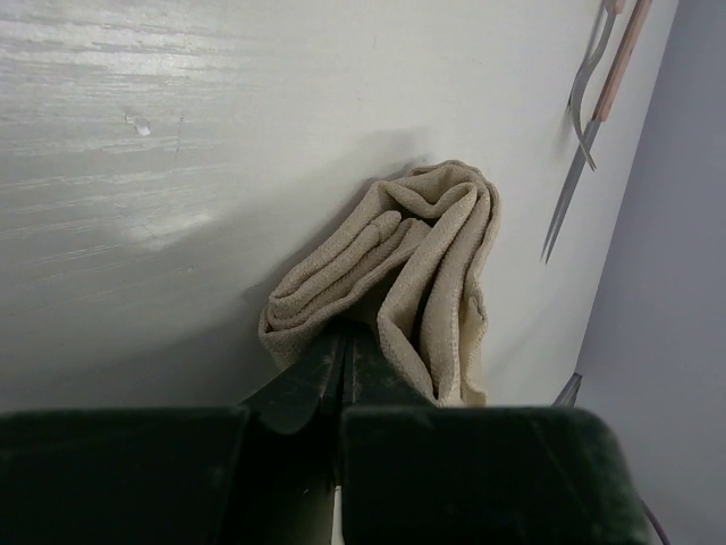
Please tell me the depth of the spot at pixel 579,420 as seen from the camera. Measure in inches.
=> 1.3in
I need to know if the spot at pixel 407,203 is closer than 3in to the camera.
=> no
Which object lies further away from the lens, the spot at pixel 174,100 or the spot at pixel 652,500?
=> the spot at pixel 652,500
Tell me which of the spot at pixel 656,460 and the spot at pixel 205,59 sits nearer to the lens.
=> the spot at pixel 205,59
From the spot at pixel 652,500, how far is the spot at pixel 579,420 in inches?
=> 33.9in
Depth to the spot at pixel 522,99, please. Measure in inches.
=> 9.1in
